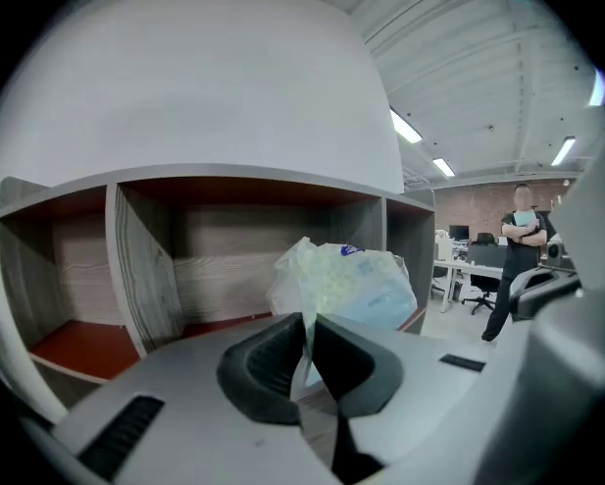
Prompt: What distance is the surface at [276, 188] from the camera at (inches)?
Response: 6.2 in

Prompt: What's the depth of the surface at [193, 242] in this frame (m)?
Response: 0.206 m

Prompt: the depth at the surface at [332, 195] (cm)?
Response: 19.8 cm

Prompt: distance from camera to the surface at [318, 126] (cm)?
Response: 29.0 cm

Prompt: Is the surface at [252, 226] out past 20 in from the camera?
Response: no

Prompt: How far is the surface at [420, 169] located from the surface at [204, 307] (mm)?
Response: 4985 mm

